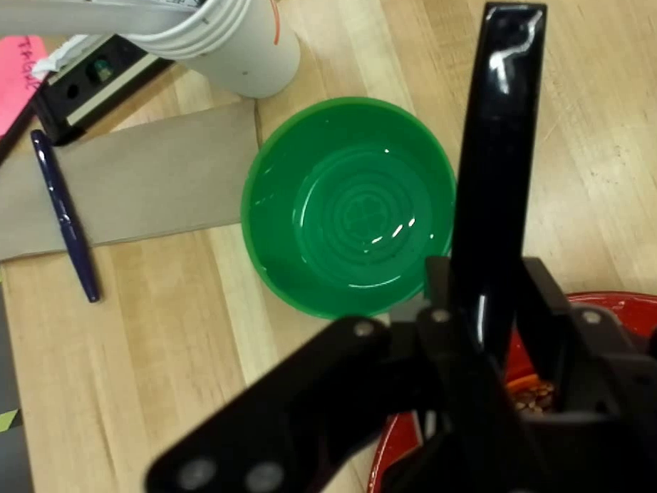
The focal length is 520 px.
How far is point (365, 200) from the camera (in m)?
0.319
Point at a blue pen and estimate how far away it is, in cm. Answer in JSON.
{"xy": [66, 214], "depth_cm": 37.0}
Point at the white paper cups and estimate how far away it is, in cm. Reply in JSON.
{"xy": [257, 57], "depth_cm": 30.3}
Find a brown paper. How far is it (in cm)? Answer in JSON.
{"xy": [157, 171], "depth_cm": 36.6}
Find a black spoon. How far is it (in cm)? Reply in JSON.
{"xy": [498, 143], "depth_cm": 15.1}
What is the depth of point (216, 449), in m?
0.083
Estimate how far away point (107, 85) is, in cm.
36.6
